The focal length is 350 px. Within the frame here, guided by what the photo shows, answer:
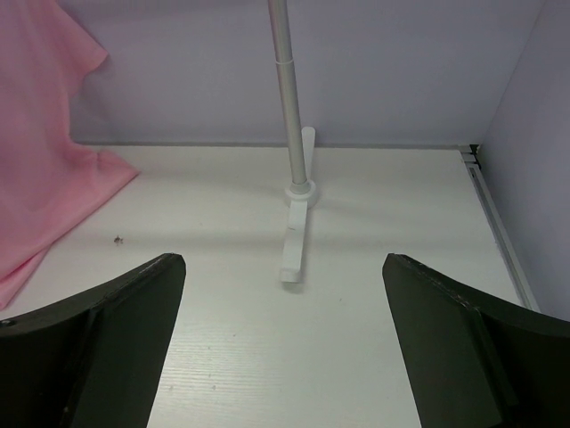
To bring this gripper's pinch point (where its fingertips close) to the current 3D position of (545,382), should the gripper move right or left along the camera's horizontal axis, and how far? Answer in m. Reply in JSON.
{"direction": "right", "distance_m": 0.043}

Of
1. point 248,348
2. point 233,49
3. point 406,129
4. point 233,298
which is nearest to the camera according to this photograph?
point 248,348

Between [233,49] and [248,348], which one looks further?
[233,49]

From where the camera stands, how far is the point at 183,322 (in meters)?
0.481

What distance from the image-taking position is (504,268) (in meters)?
0.510

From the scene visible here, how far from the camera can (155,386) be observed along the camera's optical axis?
12.0 cm

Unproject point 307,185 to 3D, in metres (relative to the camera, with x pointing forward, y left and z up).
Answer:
(0.601, -0.044, 0.047)

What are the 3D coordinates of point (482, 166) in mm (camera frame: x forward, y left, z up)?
(712, -410, 95)

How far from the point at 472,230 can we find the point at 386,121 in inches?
10.97

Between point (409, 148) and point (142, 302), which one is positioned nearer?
point (142, 302)

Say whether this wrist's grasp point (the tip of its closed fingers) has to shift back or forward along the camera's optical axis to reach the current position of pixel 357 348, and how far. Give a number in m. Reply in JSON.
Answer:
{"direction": "forward", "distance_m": 0.296}

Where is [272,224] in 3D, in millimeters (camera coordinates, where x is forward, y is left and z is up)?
(592, 15, -19)

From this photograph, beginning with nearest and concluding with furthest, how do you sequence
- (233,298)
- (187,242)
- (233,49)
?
1. (233,298)
2. (187,242)
3. (233,49)

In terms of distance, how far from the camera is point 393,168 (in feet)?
2.203

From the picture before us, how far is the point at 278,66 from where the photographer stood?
450 mm

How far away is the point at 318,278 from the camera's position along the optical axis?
516 millimetres

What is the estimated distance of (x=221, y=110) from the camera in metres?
0.725

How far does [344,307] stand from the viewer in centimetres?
48.4

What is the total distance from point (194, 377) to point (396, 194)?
0.436 metres

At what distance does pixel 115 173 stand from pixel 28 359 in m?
0.706

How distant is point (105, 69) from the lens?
68.1cm

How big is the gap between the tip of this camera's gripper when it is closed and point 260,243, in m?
0.420

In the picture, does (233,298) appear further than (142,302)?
Yes

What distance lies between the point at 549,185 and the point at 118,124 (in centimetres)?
81.4

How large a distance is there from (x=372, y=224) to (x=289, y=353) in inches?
9.92

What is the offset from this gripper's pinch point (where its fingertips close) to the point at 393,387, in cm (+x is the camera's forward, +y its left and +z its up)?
(26.2, -13.2, -18.6)

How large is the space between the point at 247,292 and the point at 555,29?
1.925 ft
